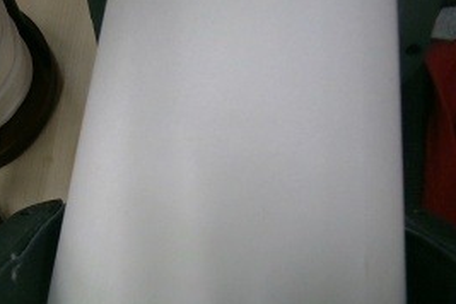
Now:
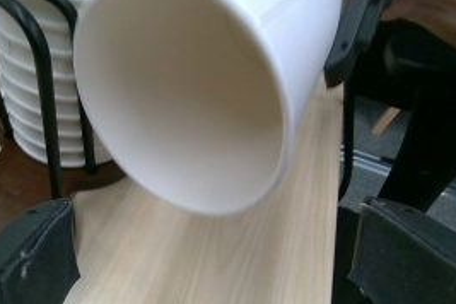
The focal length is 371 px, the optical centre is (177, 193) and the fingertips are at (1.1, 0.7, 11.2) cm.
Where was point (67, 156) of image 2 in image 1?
out of view
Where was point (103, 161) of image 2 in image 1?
out of view
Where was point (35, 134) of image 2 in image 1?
out of view
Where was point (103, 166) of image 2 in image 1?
[3, 131]
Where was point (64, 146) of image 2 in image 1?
out of view
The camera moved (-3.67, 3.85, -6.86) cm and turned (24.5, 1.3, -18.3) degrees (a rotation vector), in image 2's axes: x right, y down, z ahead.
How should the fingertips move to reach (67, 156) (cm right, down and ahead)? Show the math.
Match in image 1: out of view, so can't triangulate
Depth by eye ≈ 23.8 cm
Right of the camera = (x - centre x) * depth / focal length = (67 - 177) * 23.8 / 371 = -7.1 cm
Down from the camera = (y - centre y) * depth / focal length = (156 - 193) * 23.8 / 371 = -2.4 cm
From the fingertips = (right, down, depth) - fingertips = (-7.1, -2.4, 23.8) - (1.1, 0.7, 11.2) = (-8.2, -3.1, 12.6) cm
Between the fingers? no
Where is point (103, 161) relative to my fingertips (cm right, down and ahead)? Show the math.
Match in image 1: out of view, so can't triangulate
Depth by eye ≈ 25.2 cm
Right of the camera = (x - centre x) * depth / focal length = (103 - 177) * 25.2 / 371 = -5.0 cm
Down from the camera = (y - centre y) * depth / focal length = (161 - 193) * 25.2 / 371 = -2.2 cm
From the fingertips = (right, down, depth) - fingertips = (-5.0, -2.2, 25.2) - (1.1, 0.7, 11.2) = (-6.1, -2.9, 14.0) cm
Between the fingers? no
